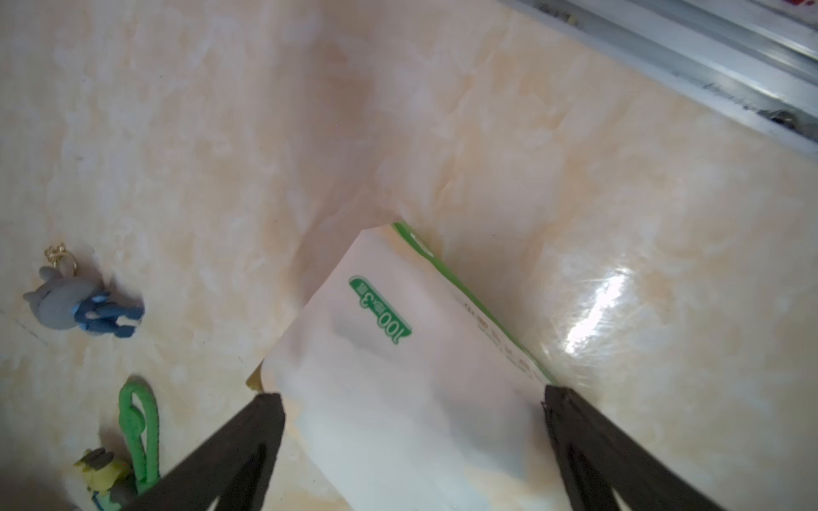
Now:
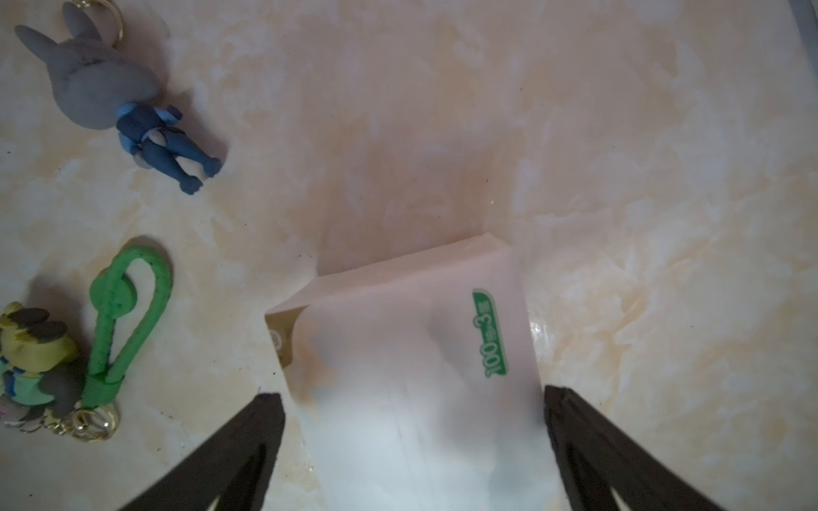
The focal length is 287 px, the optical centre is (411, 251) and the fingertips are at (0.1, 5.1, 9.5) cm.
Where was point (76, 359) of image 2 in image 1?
[129, 474]
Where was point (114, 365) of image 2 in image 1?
[147, 469]
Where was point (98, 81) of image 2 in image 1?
[54, 301]
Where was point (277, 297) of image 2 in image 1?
[207, 378]
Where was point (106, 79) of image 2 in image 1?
[58, 298]
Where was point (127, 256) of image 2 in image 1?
[126, 393]
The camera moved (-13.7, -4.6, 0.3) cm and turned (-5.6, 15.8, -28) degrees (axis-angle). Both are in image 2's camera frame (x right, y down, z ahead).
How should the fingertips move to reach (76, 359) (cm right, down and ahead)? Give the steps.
Same point in image 1: (129, 474)
Lens distortion: small
Corrected for the turn = (129, 474) rotated by (5.6, -15.8, 28) degrees = (-179, 285)
Shift in x = -179 - 76 = -255 px
Pixels from centre = -179 - 411 = -590 px
Depth = (focal length * move right - pixels from centre * move ahead) / shift = (287 * (-13.7) - (-590) * 0.3) / (-255) = (-3931.9 - (-177)) / (-255) = -3754.9 / (-255) = 14.7 cm
Right of the camera: about -17.3 cm
Down from the camera: about 5.2 cm
From the fingertips = (right, down, depth) - fingertips = (-17.3, 5.2, 14.7) - (0.1, 5.1, 9.5) = (-17.4, 0.1, 5.2) cm
Is that point where the fingertips would close? no
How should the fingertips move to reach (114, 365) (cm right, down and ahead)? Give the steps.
Same point in image 1: (147, 469)
Lens distortion: small
Corrected for the turn = (147, 469) rotated by (5.6, -15.8, 28) degrees = (-140, 289)
Shift in x = -140 - 114 = -254 px
Pixels from centre = -140 - 411 = -551 px
Depth = (focal length * move right - pixels from centre * move ahead) / shift = (287 * (-13.7) - (-551) * 0.3) / (-254) = (-3931.9 - (-165.3)) / (-254) = -3766.6 / (-254) = 14.8 cm
Right of the camera: about -15.4 cm
Down from the camera: about 5.5 cm
From the fingertips = (right, down, depth) - fingertips = (-15.4, 5.5, 14.8) - (0.1, 5.1, 9.5) = (-15.5, 0.4, 5.3) cm
Is that point where the fingertips would close? no
